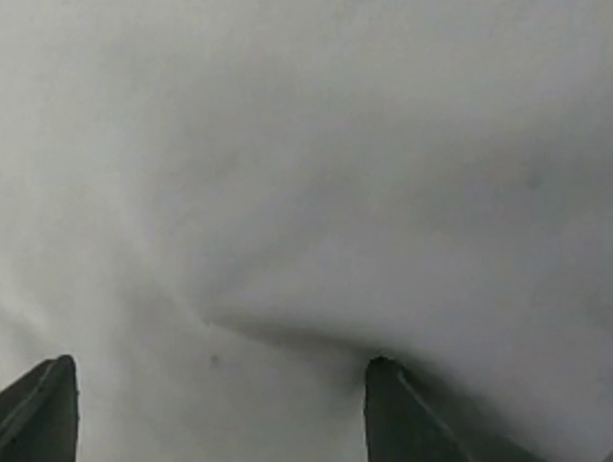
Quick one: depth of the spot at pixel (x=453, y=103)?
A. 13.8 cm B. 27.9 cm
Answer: A
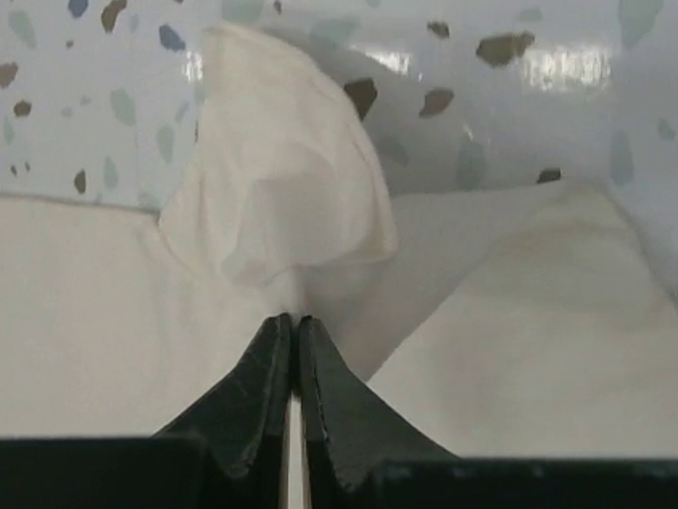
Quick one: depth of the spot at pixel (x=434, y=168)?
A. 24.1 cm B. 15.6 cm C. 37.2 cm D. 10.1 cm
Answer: A
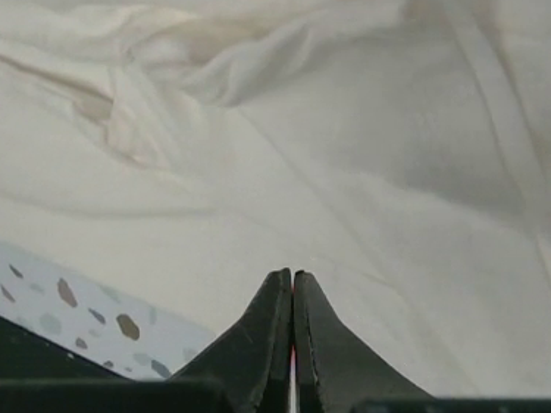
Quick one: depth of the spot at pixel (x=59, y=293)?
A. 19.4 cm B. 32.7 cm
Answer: B
